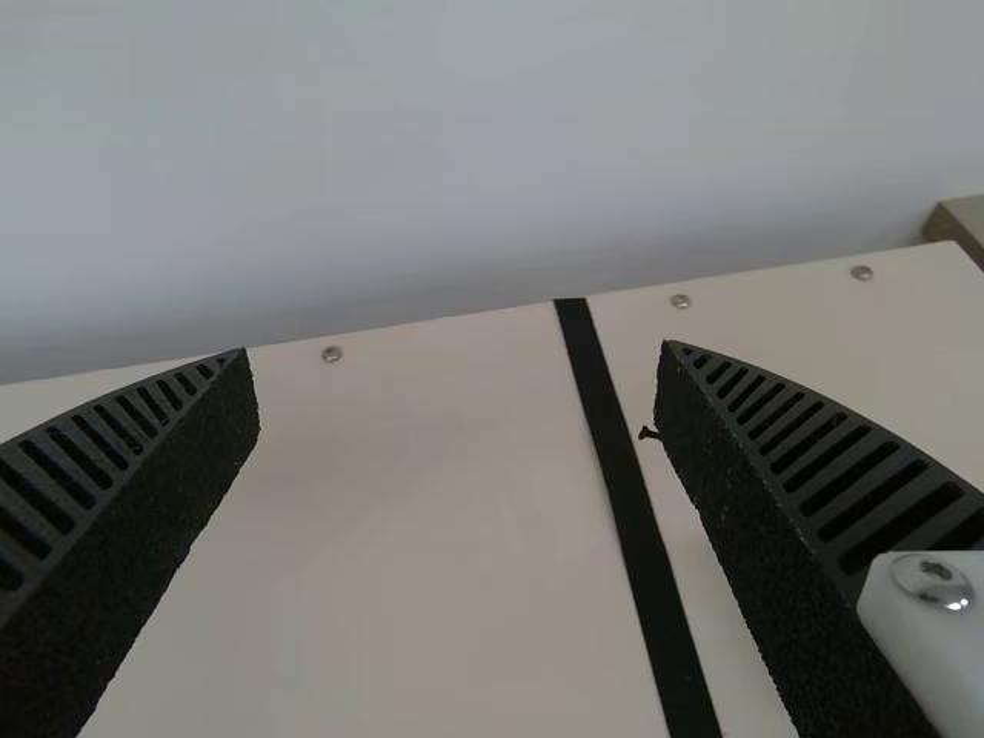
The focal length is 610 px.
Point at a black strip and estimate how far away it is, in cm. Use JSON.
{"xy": [688, 711], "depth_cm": 28.5}
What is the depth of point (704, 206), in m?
0.47
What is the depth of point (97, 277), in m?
0.43
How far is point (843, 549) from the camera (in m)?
0.07
